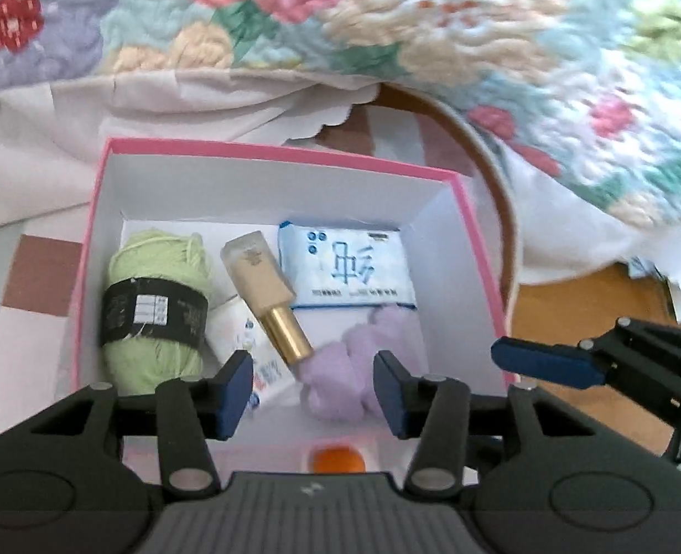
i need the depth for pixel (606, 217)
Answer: 35.1 centimetres
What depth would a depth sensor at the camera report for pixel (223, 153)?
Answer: 27.2 centimetres
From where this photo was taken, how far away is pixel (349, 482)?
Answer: 6.2 centimetres
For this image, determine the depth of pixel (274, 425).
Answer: 30.1 centimetres
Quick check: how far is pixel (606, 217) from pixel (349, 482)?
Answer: 40.4 centimetres
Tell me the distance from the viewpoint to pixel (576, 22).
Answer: 19.5 centimetres
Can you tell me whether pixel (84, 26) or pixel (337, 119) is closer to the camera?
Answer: Pixel (84, 26)
